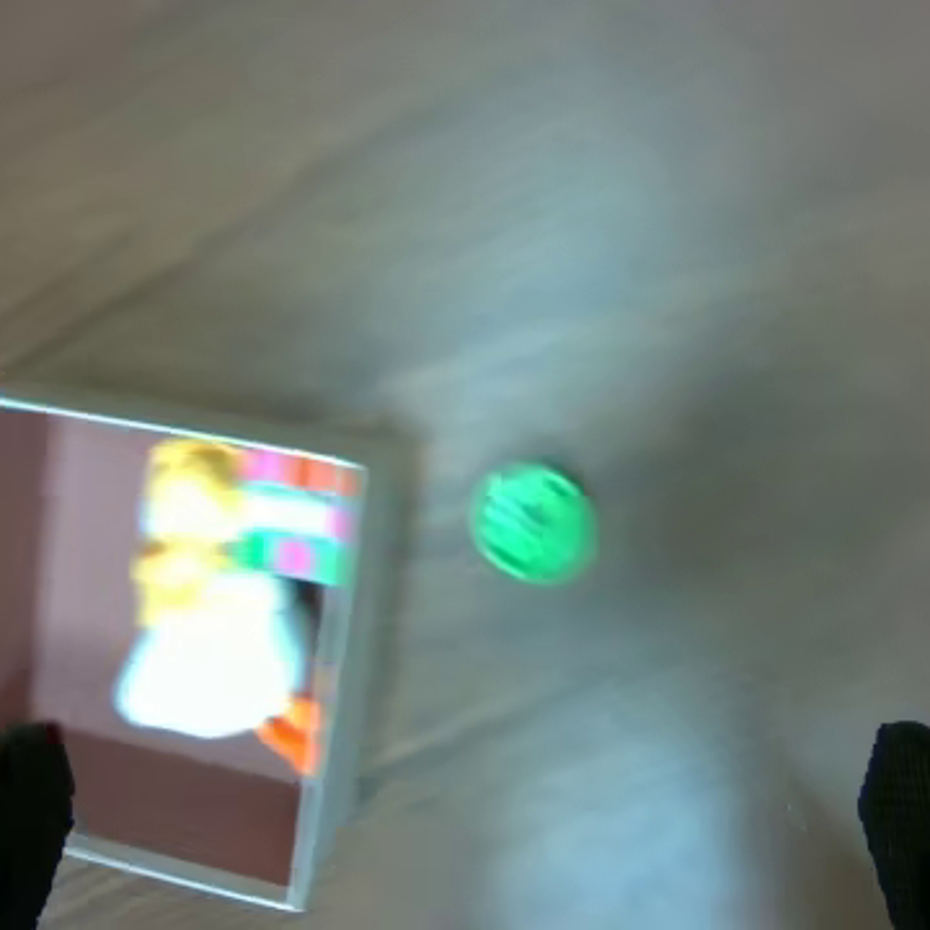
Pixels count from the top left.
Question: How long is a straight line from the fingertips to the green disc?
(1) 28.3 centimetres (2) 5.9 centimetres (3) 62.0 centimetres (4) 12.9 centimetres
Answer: 1

